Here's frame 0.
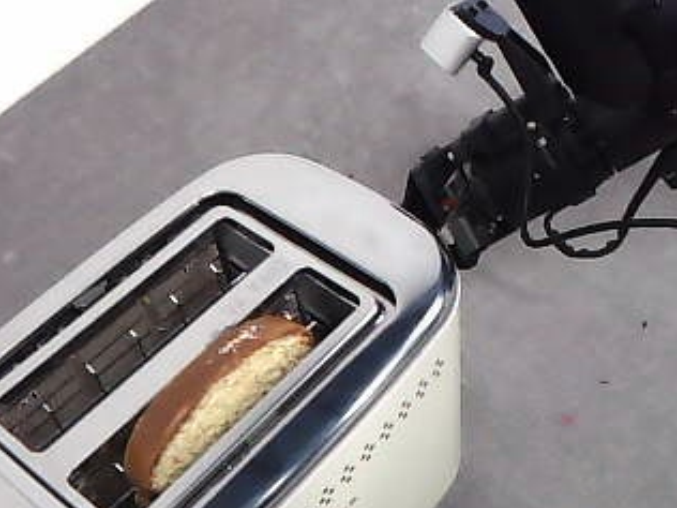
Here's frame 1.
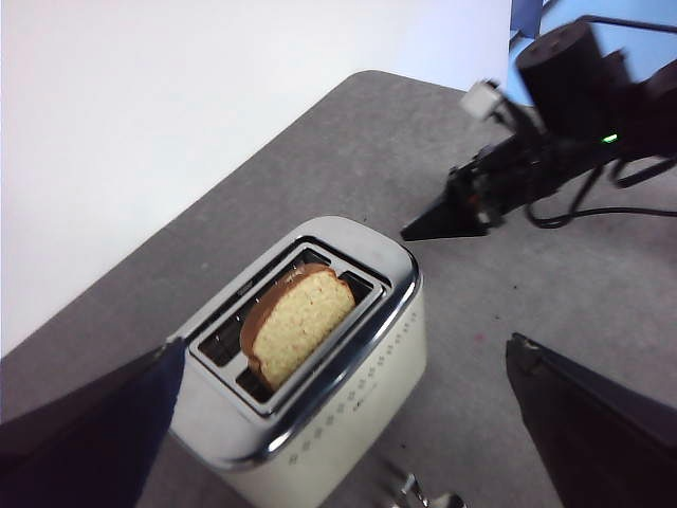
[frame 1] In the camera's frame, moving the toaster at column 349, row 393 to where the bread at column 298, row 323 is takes 1.6 inches to the left, 2.3 inches up and 0.1 inches back.
